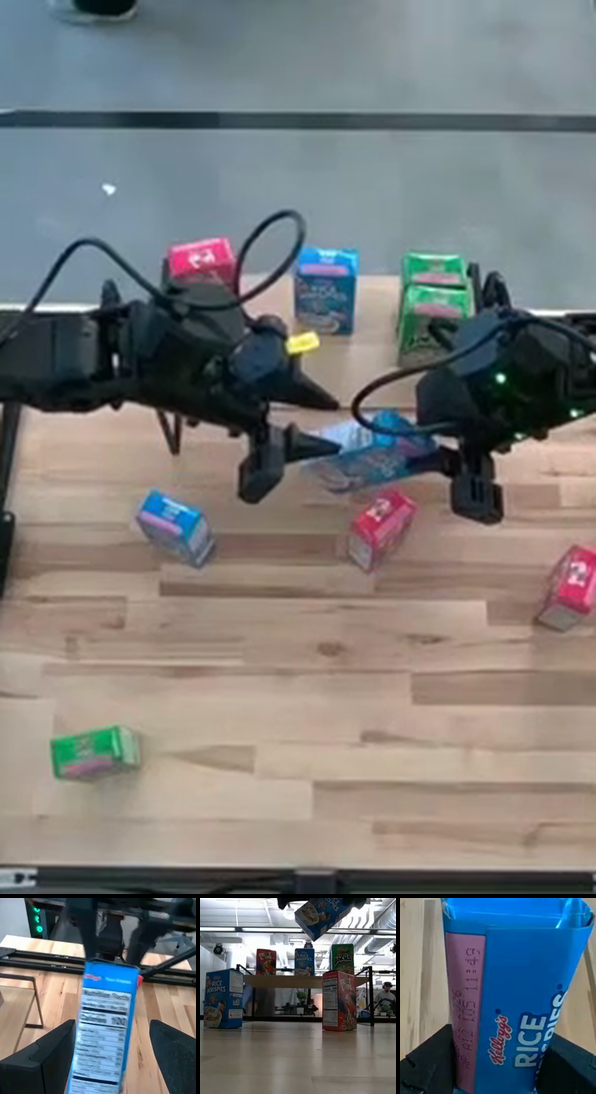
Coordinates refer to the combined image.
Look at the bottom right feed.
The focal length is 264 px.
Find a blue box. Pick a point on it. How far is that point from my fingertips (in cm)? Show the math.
Where the fingertips would meet: at (495, 1033), depth: about 10.9 cm
Blue box: at (517, 997), depth: about 7.4 cm
Forward = object depth - fingertip depth = 7.4 - 10.9 = -3.5 cm
Right of the fingertips: about 0.3 cm
Down from the fingertips: about -1.6 cm
Distance = sqrt(forward^2 + right^2 + down^2) = sqrt((-3.5)^2 + 0.3^2 + (-1.6)^2) = 3.9 cm
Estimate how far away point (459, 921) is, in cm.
6.7
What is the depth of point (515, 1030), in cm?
7.9
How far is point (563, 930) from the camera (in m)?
0.067
